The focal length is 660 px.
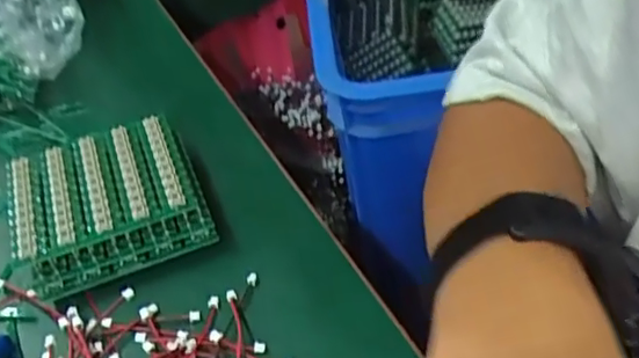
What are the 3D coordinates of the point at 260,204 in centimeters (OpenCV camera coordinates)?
(-3.1, 1.3, 34.9)

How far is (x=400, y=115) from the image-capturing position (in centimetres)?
49.5

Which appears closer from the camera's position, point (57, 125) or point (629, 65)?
point (629, 65)

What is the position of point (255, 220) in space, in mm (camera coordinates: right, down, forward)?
(-33, 21, 339)

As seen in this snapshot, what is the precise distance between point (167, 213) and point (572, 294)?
0.645 ft

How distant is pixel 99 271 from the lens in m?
0.319

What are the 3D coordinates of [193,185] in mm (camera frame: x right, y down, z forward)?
(-65, 4, 340)

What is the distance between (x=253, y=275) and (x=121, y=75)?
0.212 meters

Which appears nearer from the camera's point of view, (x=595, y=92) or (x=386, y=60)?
(x=595, y=92)

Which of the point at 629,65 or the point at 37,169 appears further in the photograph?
the point at 37,169

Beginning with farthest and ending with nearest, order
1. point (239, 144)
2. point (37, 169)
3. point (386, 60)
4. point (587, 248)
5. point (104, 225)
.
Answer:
1. point (386, 60)
2. point (239, 144)
3. point (37, 169)
4. point (104, 225)
5. point (587, 248)

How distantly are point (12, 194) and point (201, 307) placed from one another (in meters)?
0.120

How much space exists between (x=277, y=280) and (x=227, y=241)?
0.033 m

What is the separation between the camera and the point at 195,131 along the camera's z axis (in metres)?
0.396

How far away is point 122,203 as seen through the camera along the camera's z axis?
0.327 m

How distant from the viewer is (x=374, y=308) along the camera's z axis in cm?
30.1

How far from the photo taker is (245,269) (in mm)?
320

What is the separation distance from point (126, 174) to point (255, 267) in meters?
0.083

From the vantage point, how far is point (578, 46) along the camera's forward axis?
27.4cm

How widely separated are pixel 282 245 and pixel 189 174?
6.3cm

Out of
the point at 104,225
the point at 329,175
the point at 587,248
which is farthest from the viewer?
the point at 329,175

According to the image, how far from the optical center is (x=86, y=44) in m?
0.473

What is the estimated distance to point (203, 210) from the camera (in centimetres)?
33.1
